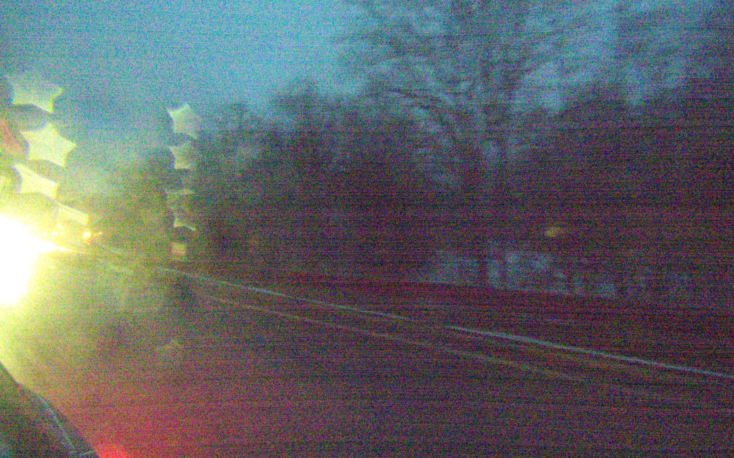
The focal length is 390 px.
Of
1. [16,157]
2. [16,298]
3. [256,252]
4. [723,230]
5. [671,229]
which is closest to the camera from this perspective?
[16,298]

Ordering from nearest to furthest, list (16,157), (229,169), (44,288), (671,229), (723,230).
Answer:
(44,288) < (671,229) < (723,230) < (229,169) < (16,157)

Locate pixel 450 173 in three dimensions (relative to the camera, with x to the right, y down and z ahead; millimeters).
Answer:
(8662, -5602, 40224)

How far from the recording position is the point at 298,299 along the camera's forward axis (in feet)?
106

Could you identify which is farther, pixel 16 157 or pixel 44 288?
pixel 16 157

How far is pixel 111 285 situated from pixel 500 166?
27.5m

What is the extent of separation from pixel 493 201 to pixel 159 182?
60159mm

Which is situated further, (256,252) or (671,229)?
(256,252)

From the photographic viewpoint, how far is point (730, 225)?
69.5 ft

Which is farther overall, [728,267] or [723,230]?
[723,230]

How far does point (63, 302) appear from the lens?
28.4 ft

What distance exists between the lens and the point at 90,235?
48999 mm

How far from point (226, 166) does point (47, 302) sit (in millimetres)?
52105

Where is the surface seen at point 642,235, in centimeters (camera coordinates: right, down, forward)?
(1409, 34, 1999)

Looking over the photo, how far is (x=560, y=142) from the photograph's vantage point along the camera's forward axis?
29.8 metres

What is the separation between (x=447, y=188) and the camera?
1407 inches

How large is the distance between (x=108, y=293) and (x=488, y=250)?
25.7 metres

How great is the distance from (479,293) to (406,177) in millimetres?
14886

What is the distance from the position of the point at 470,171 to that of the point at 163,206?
5473 cm

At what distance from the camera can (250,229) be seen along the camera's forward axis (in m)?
55.4

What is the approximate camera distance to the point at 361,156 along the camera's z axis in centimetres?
3468

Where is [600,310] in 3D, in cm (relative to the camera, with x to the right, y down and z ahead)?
(1040, 355, 1741)

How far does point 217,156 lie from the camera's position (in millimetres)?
50571
